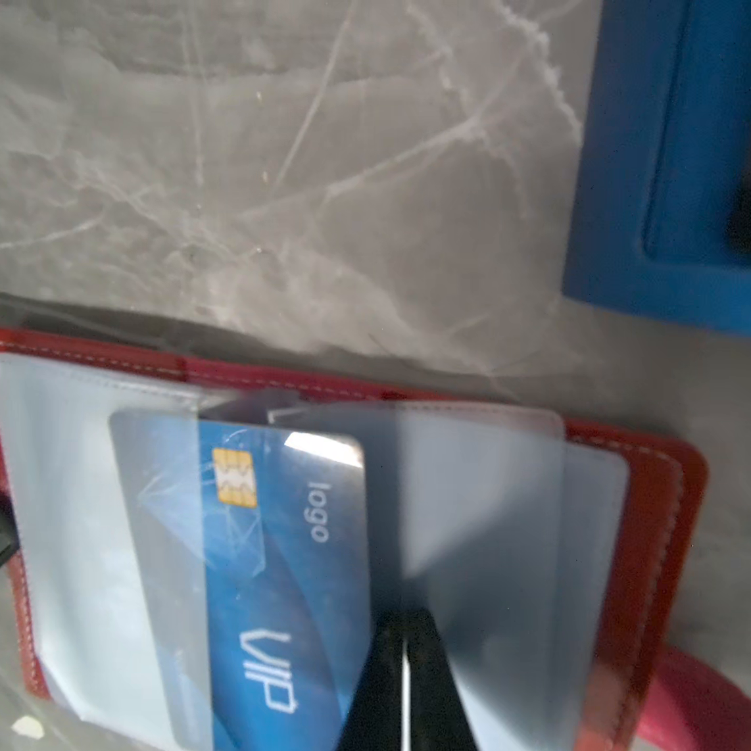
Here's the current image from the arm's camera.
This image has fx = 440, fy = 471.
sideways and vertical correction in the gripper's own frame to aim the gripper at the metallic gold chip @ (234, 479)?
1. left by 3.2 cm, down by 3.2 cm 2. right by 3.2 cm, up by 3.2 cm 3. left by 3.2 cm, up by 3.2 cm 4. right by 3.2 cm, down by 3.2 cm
3
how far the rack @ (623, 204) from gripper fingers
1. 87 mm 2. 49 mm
1
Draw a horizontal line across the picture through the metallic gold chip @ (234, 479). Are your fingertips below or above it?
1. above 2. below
2
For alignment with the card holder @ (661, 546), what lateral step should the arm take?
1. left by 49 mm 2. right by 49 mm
2
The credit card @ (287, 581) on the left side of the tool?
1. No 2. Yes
2
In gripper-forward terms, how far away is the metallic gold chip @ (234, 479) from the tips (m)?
0.009 m
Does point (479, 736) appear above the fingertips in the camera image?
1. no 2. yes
1
